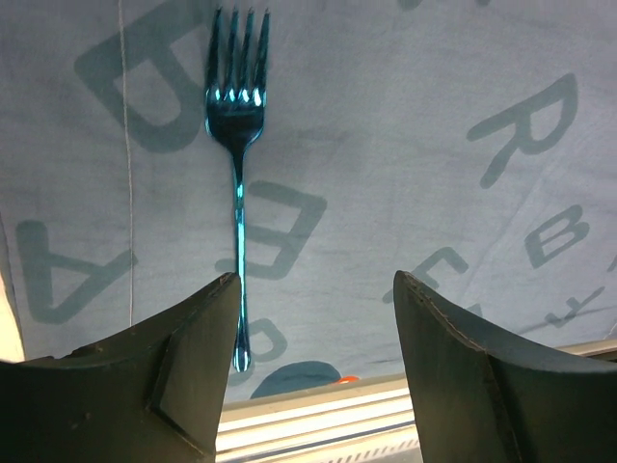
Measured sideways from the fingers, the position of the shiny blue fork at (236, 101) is 0.032 m left.
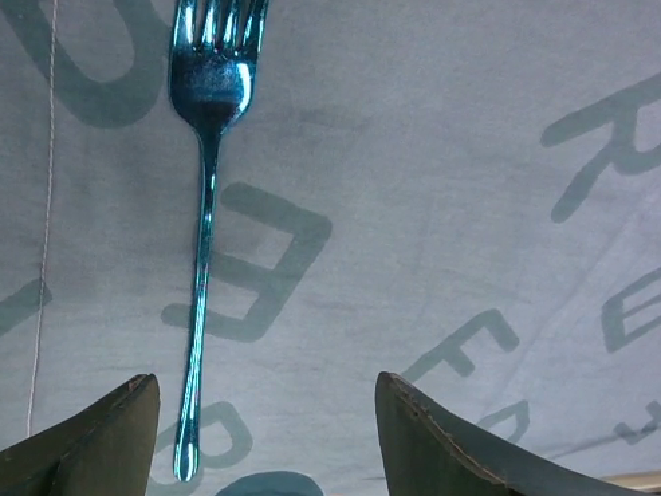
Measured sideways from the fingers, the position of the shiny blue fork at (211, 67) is 0.015 m left.
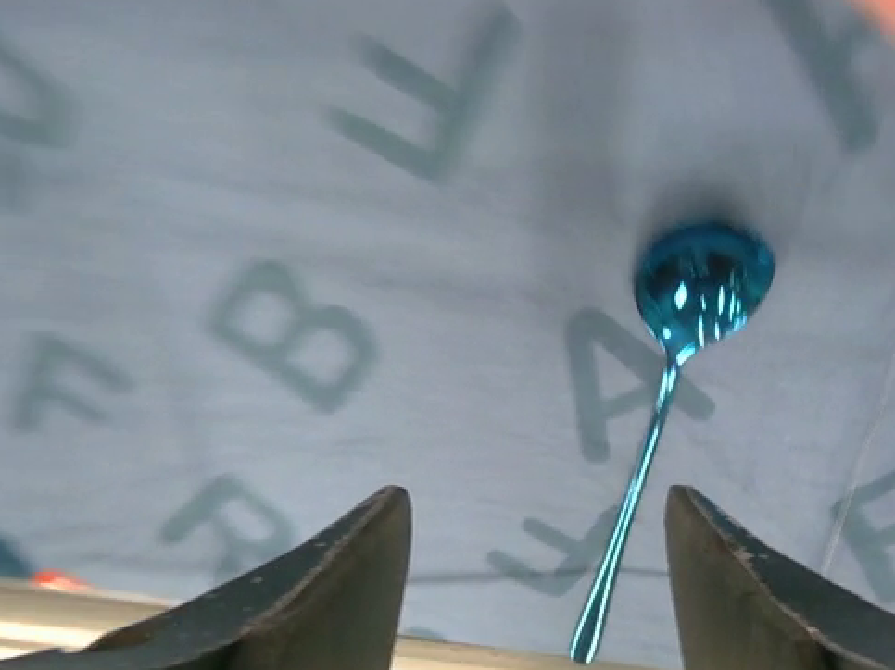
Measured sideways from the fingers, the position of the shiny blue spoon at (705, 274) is 0.046 m right.
